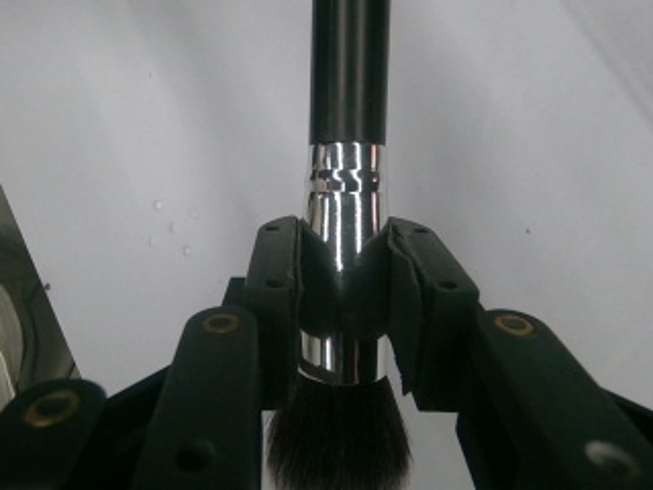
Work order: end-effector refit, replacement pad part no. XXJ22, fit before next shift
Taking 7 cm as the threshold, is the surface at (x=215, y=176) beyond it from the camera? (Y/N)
Y.
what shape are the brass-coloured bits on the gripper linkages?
They're round, like small rings.
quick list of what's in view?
Black gripper jaws, a brush, a white surface
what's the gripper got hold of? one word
Brush
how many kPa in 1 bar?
1 bar is 100 kPa.
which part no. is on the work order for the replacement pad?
The replacement pad is part no. XXJ22.
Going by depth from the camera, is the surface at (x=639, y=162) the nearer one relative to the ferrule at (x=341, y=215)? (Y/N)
N.
